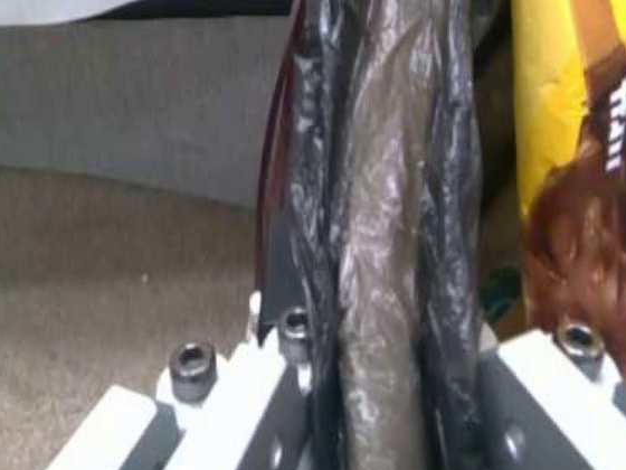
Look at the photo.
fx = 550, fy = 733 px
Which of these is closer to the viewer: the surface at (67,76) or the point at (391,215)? point at (391,215)
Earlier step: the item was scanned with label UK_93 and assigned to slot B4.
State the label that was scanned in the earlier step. UK_93
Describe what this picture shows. A close-up from a gripper's camera shows shiny, crinkled dark plastic between white and grey gripper parts, with a yellow and brown package on the right and a grey and brown background on the left.
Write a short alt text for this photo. A robot gripper with white and grey parts around crinkled dark plastic, beside a yellow and brown package.
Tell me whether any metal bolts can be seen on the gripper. Yes, metal bolts are visible on the gripper.
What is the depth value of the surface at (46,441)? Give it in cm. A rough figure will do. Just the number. 43
